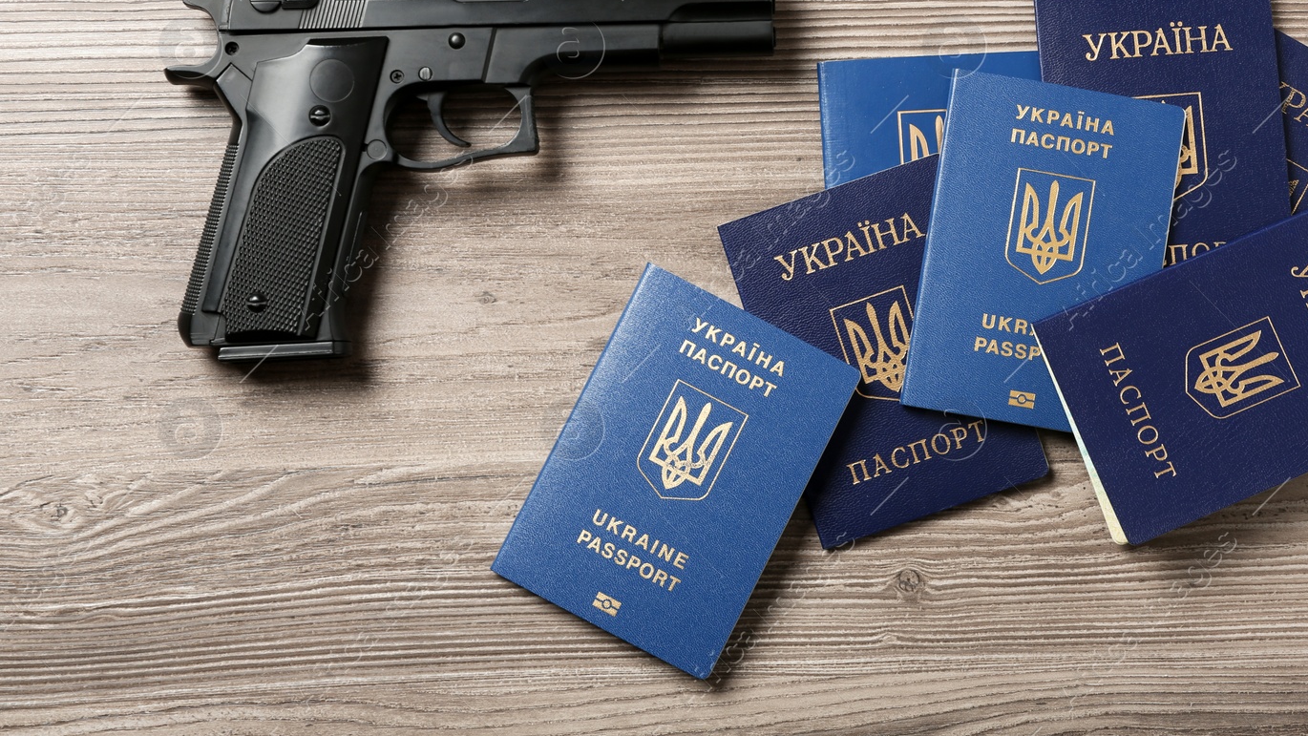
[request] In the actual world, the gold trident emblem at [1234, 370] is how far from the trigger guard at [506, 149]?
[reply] About 27.9 cm.
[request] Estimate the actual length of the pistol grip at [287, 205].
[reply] Somewhere around 11.5 cm.
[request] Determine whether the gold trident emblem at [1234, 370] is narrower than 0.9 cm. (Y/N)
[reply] N
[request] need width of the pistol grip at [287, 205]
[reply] Roughly 5.2 cm.
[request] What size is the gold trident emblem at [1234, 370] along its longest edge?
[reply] About 3.2 cm.
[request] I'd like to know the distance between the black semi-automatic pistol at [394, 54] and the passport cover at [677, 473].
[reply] Roughly 18.5 cm.
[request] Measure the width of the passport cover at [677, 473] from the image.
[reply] About 8.6 cm across.
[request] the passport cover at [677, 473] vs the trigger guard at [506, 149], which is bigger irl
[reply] my pick is the passport cover
